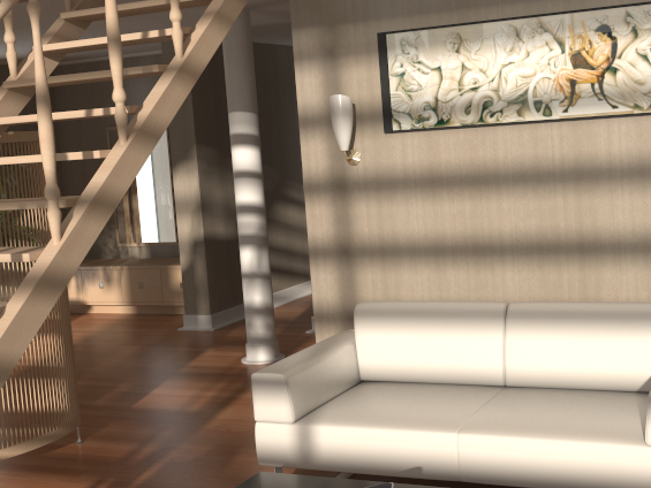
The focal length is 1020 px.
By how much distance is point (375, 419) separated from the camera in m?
4.05

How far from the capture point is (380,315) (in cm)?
464

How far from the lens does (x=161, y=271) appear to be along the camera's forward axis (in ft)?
30.1

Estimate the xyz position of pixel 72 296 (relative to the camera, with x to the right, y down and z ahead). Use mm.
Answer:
(-2357, 485, 9690)

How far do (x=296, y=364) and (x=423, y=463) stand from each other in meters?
0.71

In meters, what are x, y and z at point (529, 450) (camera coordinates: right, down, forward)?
(0.74, 0.75, 3.69)

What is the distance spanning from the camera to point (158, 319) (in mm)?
9101

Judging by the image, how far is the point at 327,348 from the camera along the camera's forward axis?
4.55 m

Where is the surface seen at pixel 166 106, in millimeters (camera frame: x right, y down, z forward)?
(-652, -567, 4224)

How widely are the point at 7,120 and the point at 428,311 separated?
1999 mm

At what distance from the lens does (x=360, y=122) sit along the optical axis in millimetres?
5055

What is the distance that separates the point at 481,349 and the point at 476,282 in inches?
22.1

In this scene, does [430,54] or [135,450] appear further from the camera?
[135,450]

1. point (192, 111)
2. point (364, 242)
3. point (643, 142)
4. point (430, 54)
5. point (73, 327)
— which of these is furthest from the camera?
point (73, 327)

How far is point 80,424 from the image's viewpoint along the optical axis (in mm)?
5464

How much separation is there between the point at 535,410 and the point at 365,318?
101 cm

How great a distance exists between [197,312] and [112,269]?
1369 mm

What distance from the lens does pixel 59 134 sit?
10.2 meters

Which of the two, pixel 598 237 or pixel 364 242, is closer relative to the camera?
pixel 598 237

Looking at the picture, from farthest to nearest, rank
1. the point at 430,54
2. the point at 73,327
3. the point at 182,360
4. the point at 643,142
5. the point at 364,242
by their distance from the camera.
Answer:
the point at 73,327 > the point at 182,360 > the point at 364,242 > the point at 430,54 > the point at 643,142

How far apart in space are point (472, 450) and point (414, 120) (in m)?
1.76

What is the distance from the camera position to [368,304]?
4.71 meters

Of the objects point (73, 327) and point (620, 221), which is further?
point (73, 327)
